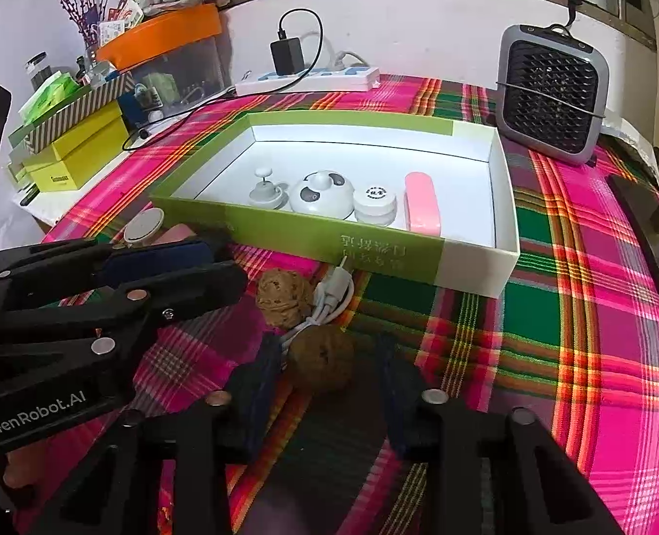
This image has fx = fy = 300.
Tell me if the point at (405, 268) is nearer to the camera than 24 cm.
yes
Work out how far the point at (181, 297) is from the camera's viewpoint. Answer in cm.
9.7 cm, roughly.
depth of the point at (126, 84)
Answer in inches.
Estimated at 14.2 in.
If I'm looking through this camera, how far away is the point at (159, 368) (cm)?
Looks like 14.0 cm.
